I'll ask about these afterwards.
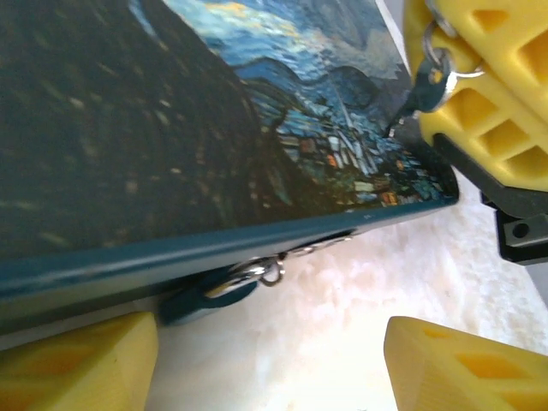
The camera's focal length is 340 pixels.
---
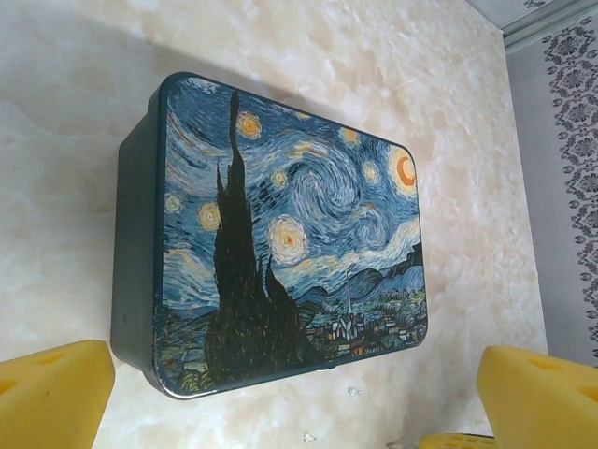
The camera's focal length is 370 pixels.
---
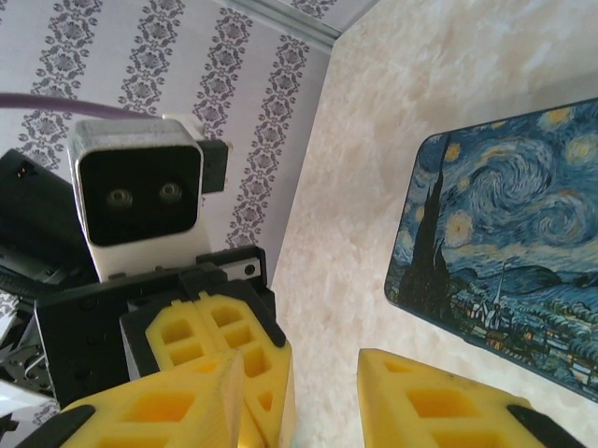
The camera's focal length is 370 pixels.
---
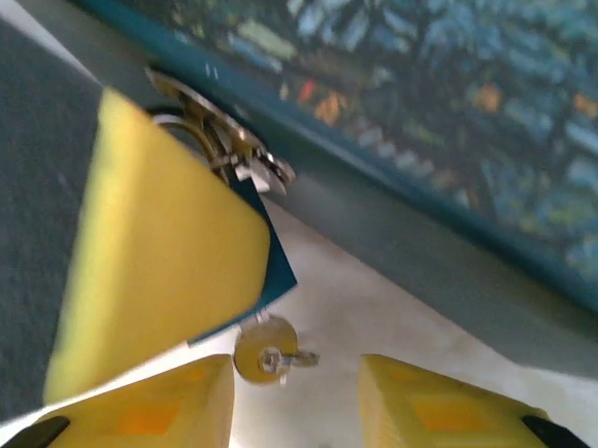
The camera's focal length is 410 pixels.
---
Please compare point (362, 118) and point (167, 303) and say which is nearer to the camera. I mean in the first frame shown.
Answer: point (362, 118)
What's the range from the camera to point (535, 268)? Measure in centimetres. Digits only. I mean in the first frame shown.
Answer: 51.5
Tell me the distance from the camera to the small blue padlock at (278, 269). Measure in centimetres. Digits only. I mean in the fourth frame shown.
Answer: 7.8
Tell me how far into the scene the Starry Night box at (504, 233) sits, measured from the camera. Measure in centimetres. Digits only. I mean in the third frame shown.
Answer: 19.4
